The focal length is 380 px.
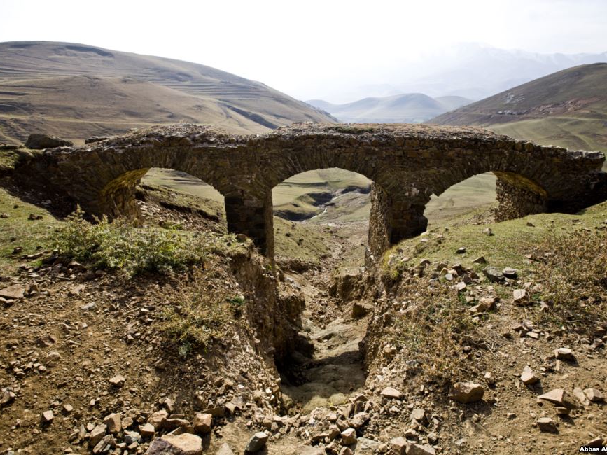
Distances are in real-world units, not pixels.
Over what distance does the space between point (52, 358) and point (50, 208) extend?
676 cm

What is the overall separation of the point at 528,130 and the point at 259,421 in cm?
8464

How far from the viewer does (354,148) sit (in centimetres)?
933

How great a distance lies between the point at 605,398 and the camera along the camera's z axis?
3.60m

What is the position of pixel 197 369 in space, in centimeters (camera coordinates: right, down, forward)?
(-120, 161, 432)

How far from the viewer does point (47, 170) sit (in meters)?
10.1

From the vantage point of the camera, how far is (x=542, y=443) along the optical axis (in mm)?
3321

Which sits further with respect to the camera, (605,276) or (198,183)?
(198,183)

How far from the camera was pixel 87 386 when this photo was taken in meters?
3.91

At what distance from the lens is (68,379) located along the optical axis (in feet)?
12.9

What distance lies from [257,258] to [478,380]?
4915mm

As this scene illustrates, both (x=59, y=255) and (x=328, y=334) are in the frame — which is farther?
(x=328, y=334)

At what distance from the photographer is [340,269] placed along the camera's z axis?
1283cm

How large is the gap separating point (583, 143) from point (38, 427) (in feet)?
250

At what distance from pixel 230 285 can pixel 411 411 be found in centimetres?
328

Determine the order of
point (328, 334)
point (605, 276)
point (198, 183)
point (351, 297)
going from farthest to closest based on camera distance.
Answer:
point (198, 183)
point (351, 297)
point (328, 334)
point (605, 276)

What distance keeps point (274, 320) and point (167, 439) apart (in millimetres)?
4285

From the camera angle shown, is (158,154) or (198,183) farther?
(198,183)

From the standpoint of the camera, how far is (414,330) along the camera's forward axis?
5.05 metres

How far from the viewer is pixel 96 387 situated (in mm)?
3913

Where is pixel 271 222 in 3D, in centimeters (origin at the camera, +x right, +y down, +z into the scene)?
(-91, -15, 1105)

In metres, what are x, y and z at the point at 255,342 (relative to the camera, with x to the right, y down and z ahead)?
(-0.73, 1.75, 5.74)

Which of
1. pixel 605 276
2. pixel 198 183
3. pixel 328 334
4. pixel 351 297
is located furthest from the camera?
pixel 198 183
